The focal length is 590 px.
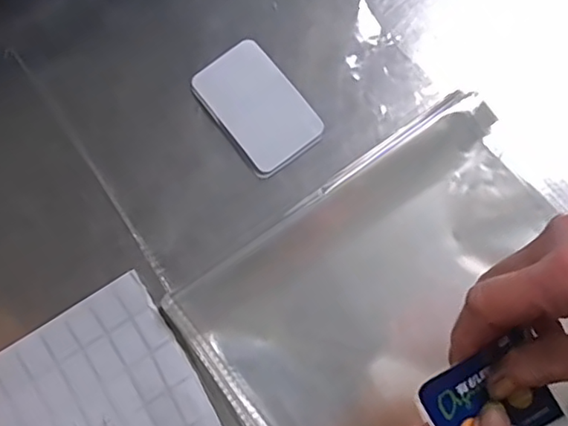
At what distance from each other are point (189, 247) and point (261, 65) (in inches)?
5.89

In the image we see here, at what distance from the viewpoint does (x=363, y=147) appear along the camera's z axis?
44.3 centimetres

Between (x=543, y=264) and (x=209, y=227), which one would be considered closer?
(x=543, y=264)

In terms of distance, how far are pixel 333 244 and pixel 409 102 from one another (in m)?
0.126

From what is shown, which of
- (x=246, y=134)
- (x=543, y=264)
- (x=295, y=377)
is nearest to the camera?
(x=543, y=264)

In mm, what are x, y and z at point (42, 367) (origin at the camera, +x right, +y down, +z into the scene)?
(-166, 106, 414)

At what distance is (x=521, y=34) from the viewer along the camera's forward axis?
458 mm

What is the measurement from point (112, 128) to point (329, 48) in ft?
0.590

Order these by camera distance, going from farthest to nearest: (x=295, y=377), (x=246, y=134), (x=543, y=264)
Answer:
1. (x=246, y=134)
2. (x=295, y=377)
3. (x=543, y=264)

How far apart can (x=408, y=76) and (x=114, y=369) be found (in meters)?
0.303

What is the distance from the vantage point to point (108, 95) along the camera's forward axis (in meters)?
0.469

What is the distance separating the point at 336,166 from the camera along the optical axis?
1.437ft

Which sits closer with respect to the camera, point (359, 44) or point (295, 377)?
point (295, 377)

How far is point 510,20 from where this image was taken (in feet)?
1.508

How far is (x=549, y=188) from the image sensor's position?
16.14 inches

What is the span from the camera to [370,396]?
0.398 m

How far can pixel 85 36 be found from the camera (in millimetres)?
478

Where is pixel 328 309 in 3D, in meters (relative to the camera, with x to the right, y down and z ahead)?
(0.032, 0.067, 0.410)

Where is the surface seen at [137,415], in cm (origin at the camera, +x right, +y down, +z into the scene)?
(-9.8, 13.6, 40.3)

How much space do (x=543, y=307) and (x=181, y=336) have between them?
0.245 m

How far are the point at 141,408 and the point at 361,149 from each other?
0.239 meters

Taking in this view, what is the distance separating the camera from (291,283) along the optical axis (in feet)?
1.345
